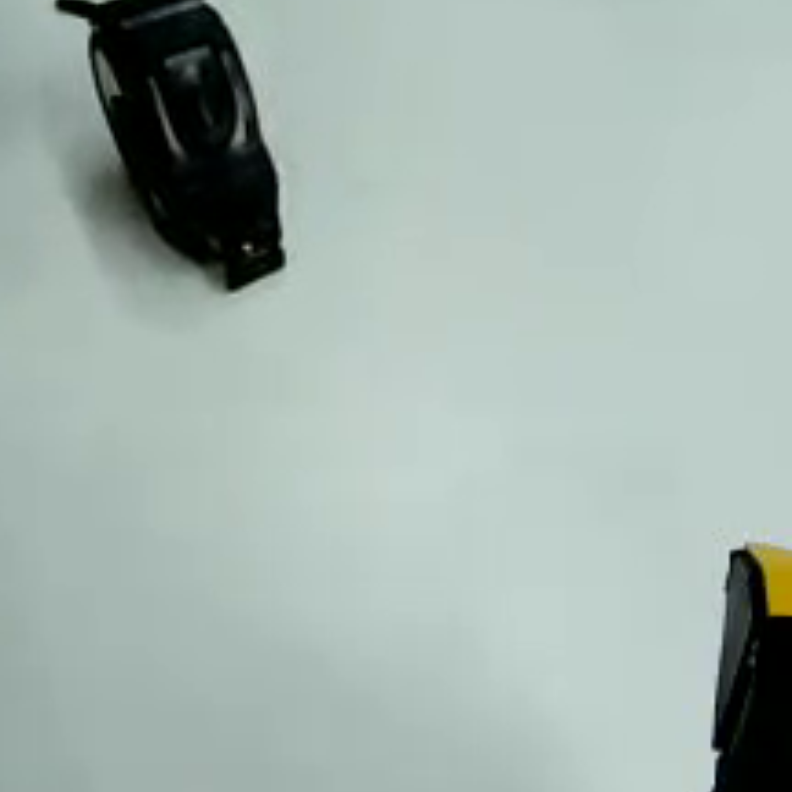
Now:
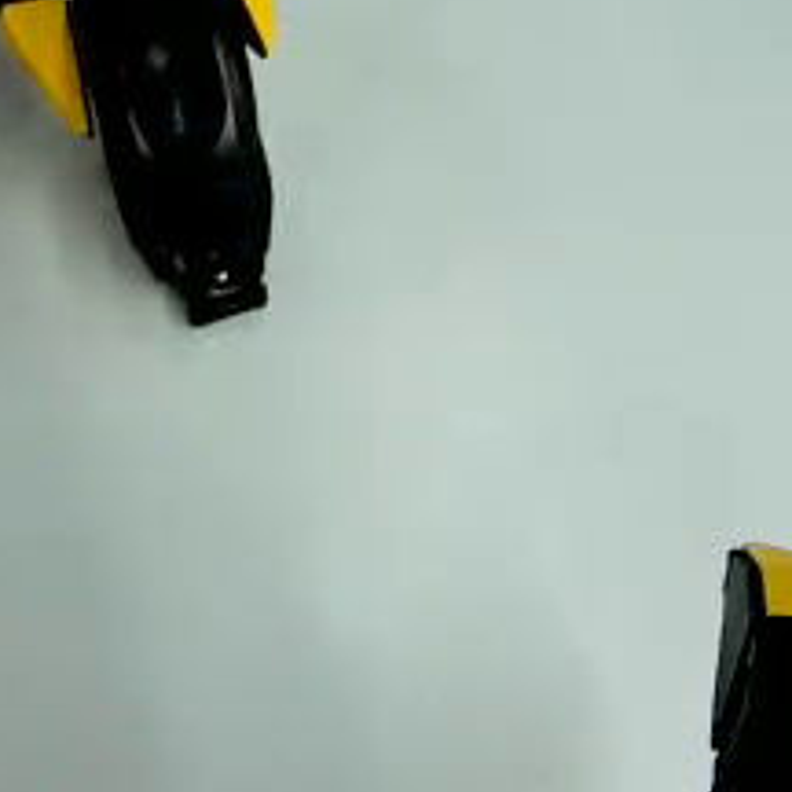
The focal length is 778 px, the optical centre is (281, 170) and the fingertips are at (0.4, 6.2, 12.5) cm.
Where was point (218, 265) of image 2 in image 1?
[244, 239]
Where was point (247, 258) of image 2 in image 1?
[268, 229]
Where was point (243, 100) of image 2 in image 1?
[247, 105]
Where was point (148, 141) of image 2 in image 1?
[181, 143]
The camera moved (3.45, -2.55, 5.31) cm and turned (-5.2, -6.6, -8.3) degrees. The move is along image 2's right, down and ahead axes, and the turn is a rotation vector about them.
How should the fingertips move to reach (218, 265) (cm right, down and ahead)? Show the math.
In image 1: (244, 239)
Lens distortion: small
With the camera's turn undone = (244, 239) rotated by (5.2, 6.6, 8.3) degrees = (329, 169)
Disparity in x = 329 - 218 = 111 px
Pixels from centre = 329 - 281 = 48 px
Depth = (focal length × move right - pixels from centre × move ahead) / disparity = (778 × 3.45 - 48 × 5.31) / 111 = (2684.1 - 254.88) / 111 = 2429.22 / 111 = 21.9 cm
Right of the camera = (x - centre x) × depth / focal length = (218 - 281) × 21.9 / 778 = -1.8 cm
Down from the camera = (y - centre y) × depth / focal length = (265 - 170) × 21.9 / 778 = 2.7 cm
From the fingertips = (right, down, depth) - fingertips = (-1.8, 2.7, 21.9) - (0.4, 6.2, 12.5) = (-2.2, -3.5, 9.4) cm
Would the fingertips close on that exact spot? no
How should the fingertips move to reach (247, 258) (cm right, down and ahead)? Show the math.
In image 1: (268, 229)
Lens distortion: small
With the camera's turn undone = (268, 229) rotated by (5.2, 6.6, 8.3) degrees = (354, 163)
Disparity in x = 354 - 247 = 107 px
Pixels from centre = 354 - 281 = 73 px
Depth = (focal length × move right - pixels from centre × move ahead) / disparity = (778 × 3.45 - 73 × 5.31) / 107 = (2684.1 - 387.63) / 107 = 2296.47 / 107 = 21.5 cm
Right of the camera = (x - centre x) × depth / focal length = (247 - 281) × 21.5 / 778 = -0.9 cm
Down from the camera = (y - centre y) × depth / focal length = (258 - 170) × 21.5 / 778 = 2.4 cm
From the fingertips = (right, down, depth) - fingertips = (-0.9, 2.4, 21.5) - (0.4, 6.2, 12.5) = (-1.3, -3.8, 9.0) cm
Would the fingertips close on that exact spot? no
